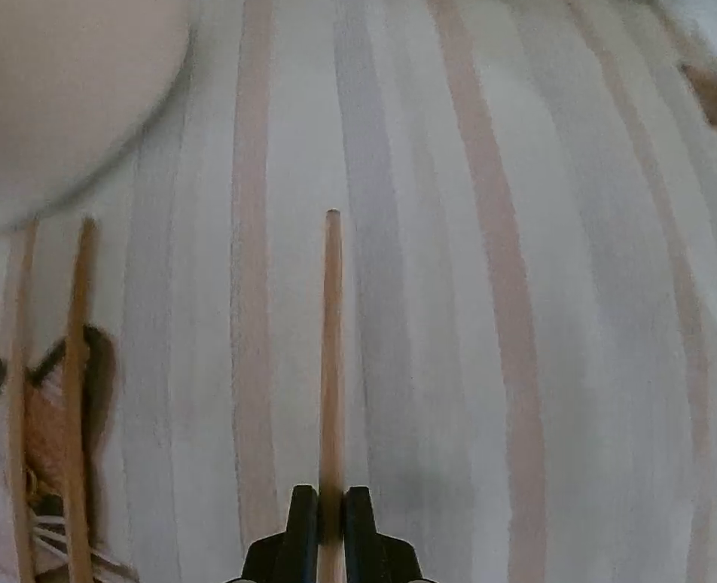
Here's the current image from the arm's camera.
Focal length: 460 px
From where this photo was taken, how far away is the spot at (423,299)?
14.6 centimeters
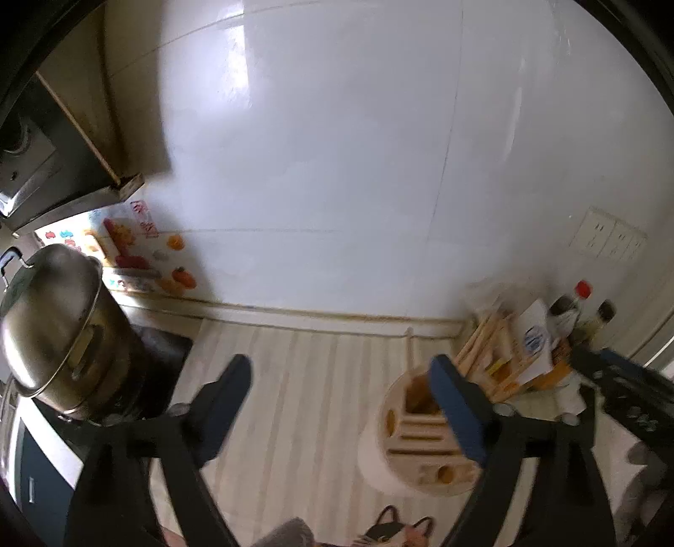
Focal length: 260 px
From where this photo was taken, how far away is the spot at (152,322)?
49.8 centimeters
